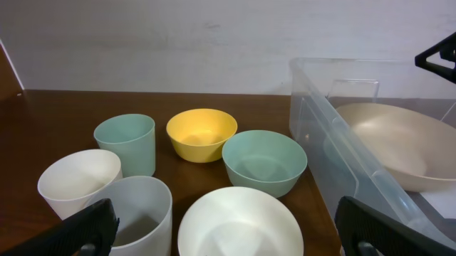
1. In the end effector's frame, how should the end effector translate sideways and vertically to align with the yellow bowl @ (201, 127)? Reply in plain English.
The alignment correction needed for the yellow bowl @ (201, 127) in the gripper frame is 5.2 cm to the left and 12.3 cm down.
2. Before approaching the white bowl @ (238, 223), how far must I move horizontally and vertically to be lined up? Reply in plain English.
1.2 cm to the right and 15.0 cm down should do it.
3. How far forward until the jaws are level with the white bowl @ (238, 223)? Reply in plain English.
Approx. 12.6 cm.
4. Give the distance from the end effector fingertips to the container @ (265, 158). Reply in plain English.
Distance is 30.0 cm.
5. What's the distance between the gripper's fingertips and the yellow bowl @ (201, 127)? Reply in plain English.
Something like 35.7 cm.
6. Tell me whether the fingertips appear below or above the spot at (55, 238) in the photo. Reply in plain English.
In the photo, the fingertips are above the spot at (55, 238).
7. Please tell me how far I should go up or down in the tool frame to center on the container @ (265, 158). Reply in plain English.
The up/down offset of the container @ (265, 158) from the tool axis, in gripper coordinates, is 14.4 cm down.
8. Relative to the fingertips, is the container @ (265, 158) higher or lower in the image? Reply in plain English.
In the image, the container @ (265, 158) appears higher than the fingertips.
